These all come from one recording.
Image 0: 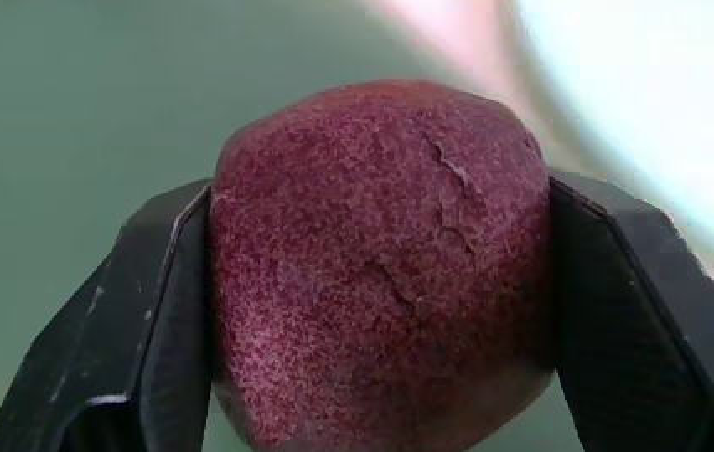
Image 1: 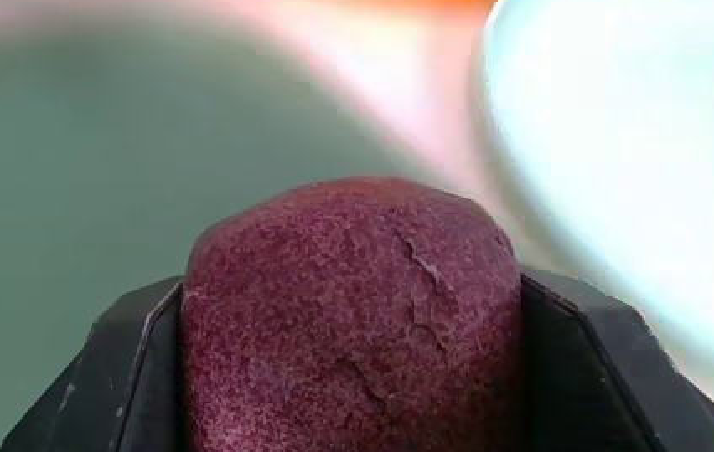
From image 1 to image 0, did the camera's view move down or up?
down
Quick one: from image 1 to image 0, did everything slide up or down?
up
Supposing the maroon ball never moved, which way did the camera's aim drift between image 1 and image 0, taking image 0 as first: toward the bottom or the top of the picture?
the top
